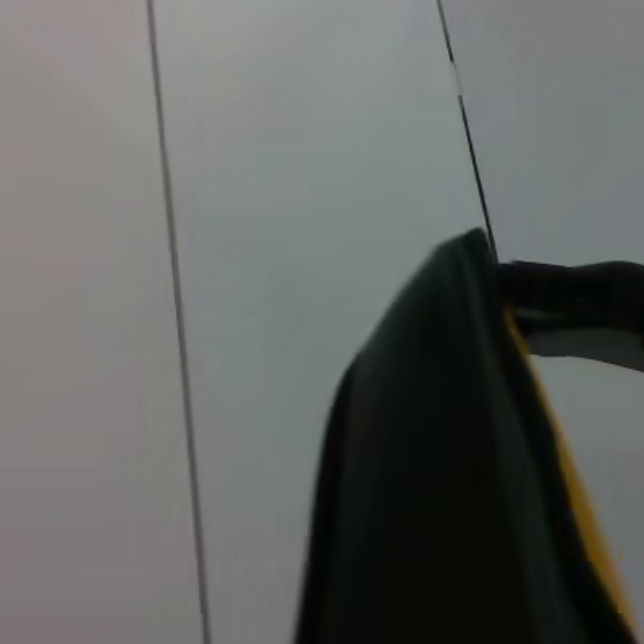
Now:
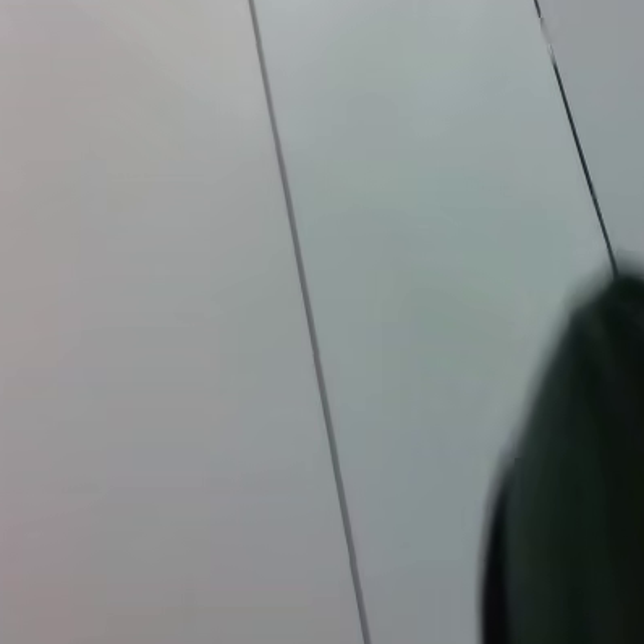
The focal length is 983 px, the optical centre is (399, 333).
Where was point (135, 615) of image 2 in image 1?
out of view
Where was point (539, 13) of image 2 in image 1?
[453, 62]
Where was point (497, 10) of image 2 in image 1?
[411, 55]
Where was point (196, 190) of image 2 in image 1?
[78, 209]
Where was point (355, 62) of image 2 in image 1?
[260, 93]
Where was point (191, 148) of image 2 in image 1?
[76, 166]
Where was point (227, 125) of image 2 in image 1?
[118, 145]
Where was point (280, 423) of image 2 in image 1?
[147, 458]
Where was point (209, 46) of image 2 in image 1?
[106, 63]
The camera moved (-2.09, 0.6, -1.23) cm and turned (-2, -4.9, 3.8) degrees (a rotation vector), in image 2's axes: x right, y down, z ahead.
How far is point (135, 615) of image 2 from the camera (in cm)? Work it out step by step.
In image 1: out of view, so can't triangulate
Depth ≈ 53.4 cm
